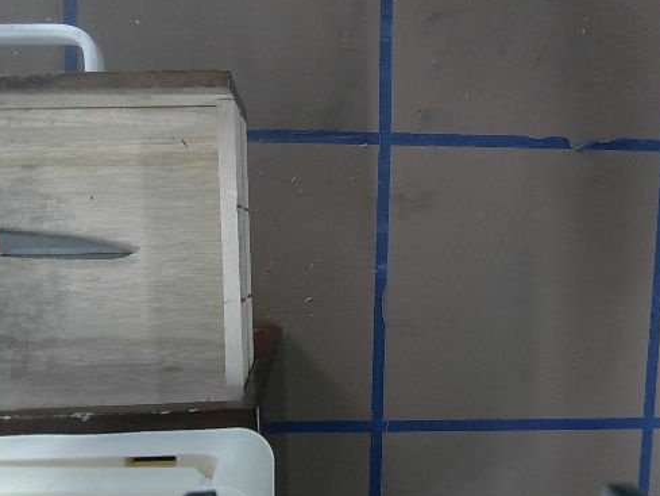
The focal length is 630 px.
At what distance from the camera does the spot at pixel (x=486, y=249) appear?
51.2 cm.
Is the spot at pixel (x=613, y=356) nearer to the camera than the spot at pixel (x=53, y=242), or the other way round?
The spot at pixel (x=53, y=242).
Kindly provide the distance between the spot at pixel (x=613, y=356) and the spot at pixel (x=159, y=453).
39.3 cm.
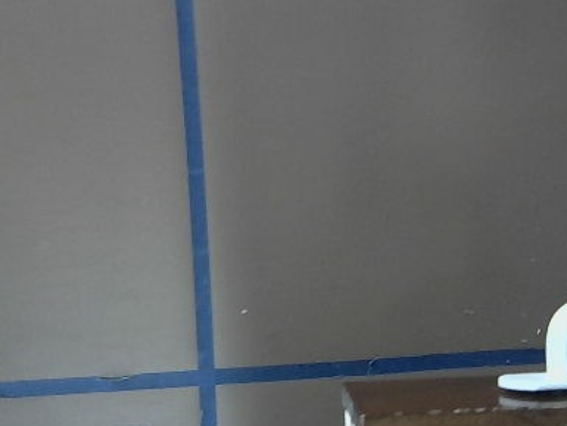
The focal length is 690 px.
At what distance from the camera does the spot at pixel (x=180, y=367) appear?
40.7 cm.
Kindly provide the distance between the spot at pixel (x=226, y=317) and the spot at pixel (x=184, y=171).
8.9 cm.
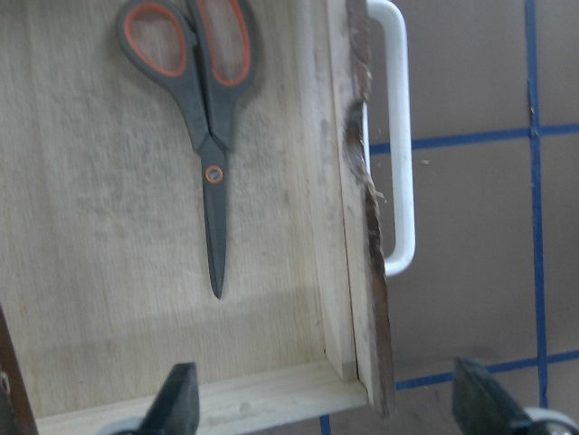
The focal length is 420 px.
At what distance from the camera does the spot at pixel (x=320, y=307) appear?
29.1 cm.
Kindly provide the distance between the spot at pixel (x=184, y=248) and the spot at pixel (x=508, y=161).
32.7 cm.
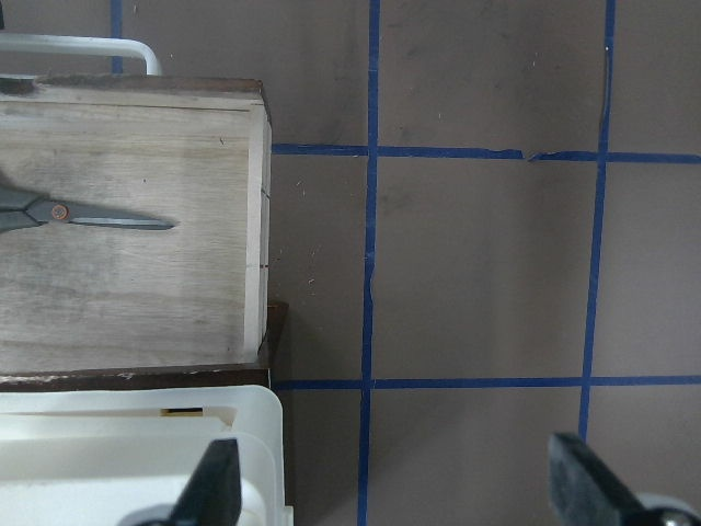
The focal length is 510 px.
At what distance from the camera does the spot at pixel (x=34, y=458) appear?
23.2 cm.
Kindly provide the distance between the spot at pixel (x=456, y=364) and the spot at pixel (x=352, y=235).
17.5 cm.
